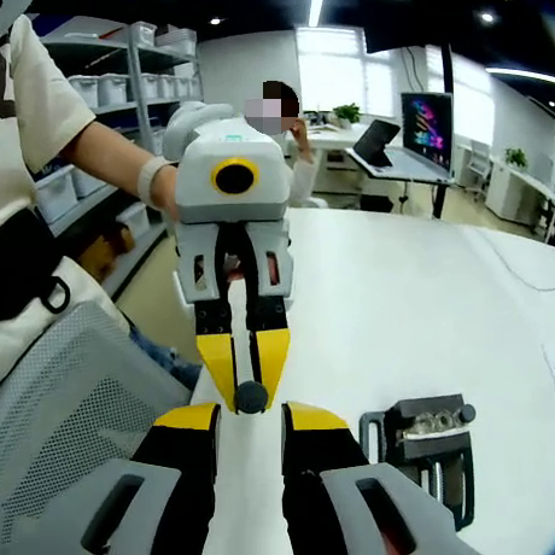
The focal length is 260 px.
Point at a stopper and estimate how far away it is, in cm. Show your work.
Position in the image: (249, 398)
Edges: (235, 396), (267, 396)
Apparent size = 267 - 235 = 32 px
True size ≈ 1.6 cm
Distance from the camera = focal length × true size / apparent size = 260 × 1.6 / 32 = 13.0 cm
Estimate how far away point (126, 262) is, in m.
1.625
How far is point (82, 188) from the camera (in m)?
1.162
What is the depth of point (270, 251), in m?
0.168
